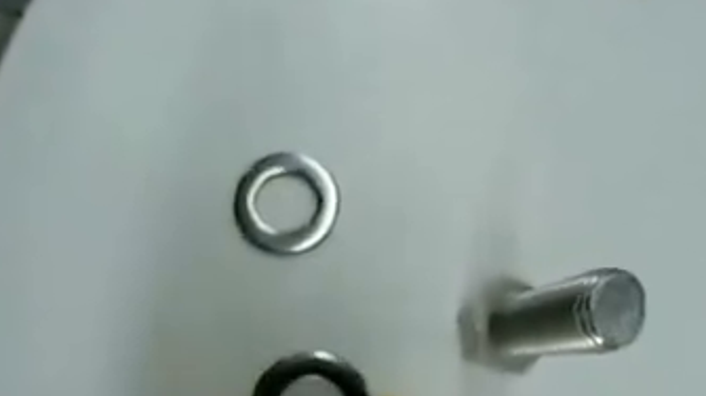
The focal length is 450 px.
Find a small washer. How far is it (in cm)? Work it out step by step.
Pixel: (283, 165)
Edges: (234, 203), (338, 203)
Apparent size = 338 − 234 = 104 px
True size ≈ 3.5 cm
Distance = focal length × true size / apparent size = 450 × 3.5 / 104 = 15.1 cm
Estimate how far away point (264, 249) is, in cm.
14.8
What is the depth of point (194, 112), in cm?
16.5
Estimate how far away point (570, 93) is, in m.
0.164
